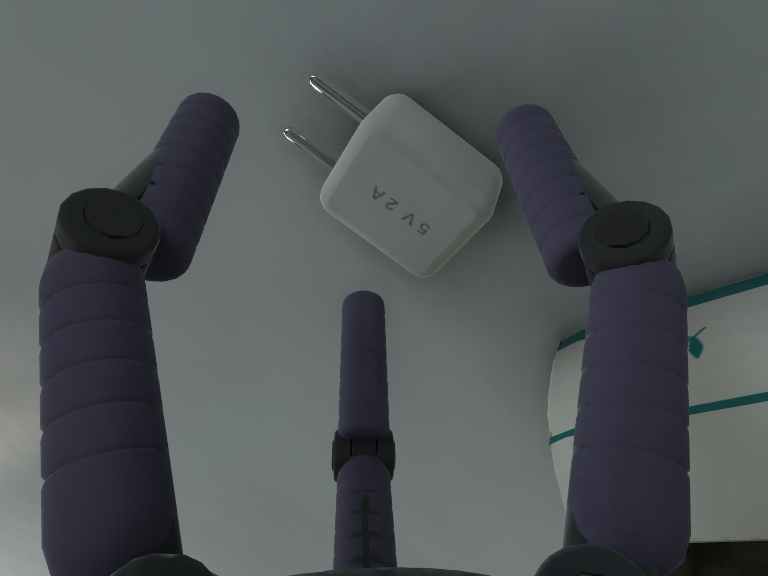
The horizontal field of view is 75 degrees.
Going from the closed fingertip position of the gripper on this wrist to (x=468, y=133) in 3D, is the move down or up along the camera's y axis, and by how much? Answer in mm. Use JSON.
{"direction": "up", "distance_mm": 26}

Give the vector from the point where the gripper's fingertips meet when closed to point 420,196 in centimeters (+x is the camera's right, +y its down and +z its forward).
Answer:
(1.4, -0.6, 0.5)

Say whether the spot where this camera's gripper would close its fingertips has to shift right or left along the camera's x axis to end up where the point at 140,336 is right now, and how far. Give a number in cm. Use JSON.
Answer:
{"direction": "left", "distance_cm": 2.9}

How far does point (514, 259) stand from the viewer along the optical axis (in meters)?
0.165

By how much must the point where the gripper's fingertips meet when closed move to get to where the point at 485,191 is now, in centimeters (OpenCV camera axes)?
(3.1, -0.7, 0.3)

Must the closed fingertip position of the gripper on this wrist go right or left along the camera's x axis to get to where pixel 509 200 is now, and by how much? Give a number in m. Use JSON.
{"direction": "right", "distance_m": 0.043}

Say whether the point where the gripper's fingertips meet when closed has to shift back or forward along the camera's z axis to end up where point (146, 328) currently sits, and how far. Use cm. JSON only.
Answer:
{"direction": "back", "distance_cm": 5.7}

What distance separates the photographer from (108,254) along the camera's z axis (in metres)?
0.071

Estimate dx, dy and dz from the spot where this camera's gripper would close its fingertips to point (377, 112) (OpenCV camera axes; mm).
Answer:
(3, -27, 1)

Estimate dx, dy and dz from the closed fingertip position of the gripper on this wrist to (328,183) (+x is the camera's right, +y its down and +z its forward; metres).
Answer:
(-0.012, -0.011, 0.014)

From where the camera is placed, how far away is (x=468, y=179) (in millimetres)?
131

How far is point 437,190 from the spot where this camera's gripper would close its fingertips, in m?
0.020

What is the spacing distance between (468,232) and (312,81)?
0.193 feet

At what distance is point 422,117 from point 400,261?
0.136ft

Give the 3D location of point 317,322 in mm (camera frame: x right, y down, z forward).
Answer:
(-29, 15, 217)

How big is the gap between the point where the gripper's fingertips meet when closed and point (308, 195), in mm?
55

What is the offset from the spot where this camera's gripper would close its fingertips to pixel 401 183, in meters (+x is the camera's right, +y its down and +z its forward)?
(0.009, -0.010, 0.005)

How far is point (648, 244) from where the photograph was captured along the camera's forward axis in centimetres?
7.6

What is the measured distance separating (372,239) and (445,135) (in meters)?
0.036

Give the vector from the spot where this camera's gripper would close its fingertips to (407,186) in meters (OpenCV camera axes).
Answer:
(0.011, -0.009, 0.005)
